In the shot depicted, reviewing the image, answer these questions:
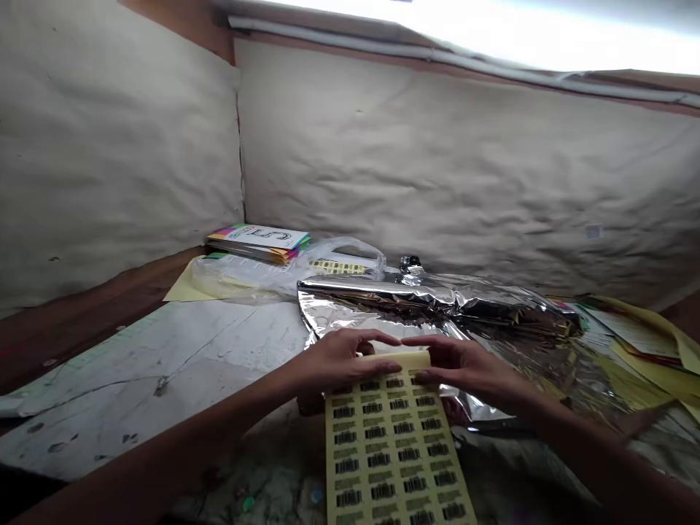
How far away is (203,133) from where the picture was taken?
17.17 inches

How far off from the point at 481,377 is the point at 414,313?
9.73 inches

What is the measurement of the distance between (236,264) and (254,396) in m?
0.391

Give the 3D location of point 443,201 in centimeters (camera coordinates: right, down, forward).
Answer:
(22.3, -19.1, 52.5)

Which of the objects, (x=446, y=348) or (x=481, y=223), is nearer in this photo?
(x=446, y=348)

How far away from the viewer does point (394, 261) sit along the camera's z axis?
66.2 cm

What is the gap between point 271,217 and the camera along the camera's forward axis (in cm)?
66.0

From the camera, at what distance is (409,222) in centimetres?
57.8

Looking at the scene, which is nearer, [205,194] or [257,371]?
[257,371]

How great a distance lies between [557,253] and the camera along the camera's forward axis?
540mm

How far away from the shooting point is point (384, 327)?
448 millimetres

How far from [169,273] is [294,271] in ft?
0.824

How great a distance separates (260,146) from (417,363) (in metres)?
0.647

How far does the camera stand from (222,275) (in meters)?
0.499

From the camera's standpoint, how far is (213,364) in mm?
331

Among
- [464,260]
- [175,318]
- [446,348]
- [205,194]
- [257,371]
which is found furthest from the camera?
[464,260]

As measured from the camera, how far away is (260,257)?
1.870 feet

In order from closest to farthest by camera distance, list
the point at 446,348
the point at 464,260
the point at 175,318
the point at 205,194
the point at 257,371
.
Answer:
the point at 446,348, the point at 257,371, the point at 175,318, the point at 205,194, the point at 464,260

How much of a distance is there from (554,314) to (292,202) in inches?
27.76

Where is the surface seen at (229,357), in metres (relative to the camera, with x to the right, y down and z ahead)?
(-0.174, 0.184, 0.343)

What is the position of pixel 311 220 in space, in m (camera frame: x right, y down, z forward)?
(-0.104, -0.153, 0.637)

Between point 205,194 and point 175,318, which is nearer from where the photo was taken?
point 175,318

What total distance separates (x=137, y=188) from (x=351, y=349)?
1.459ft
